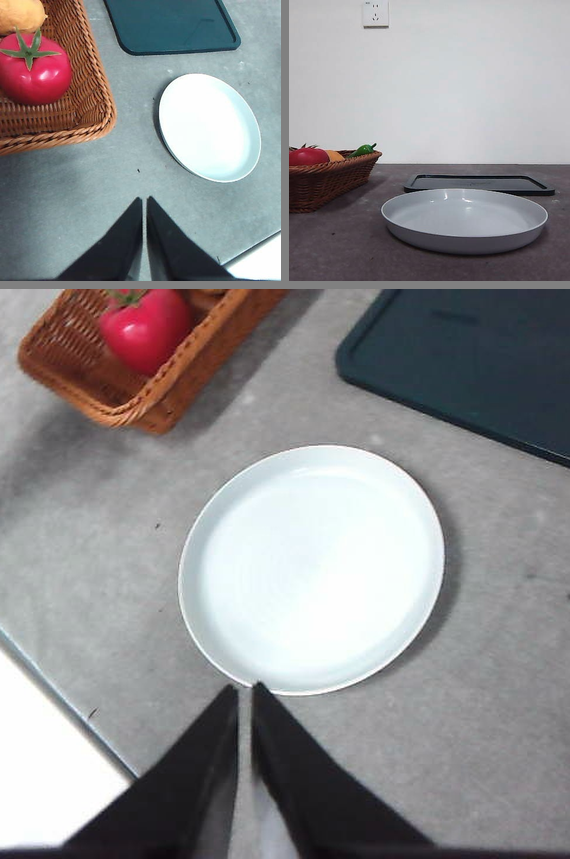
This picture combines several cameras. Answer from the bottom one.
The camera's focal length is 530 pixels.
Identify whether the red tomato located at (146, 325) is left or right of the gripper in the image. left
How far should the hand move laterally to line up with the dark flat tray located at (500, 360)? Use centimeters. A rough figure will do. right by 19 centimeters
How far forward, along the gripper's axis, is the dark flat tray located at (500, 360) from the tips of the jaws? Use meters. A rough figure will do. 0.31 meters
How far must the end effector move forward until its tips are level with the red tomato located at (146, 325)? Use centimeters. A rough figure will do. 40 centimeters
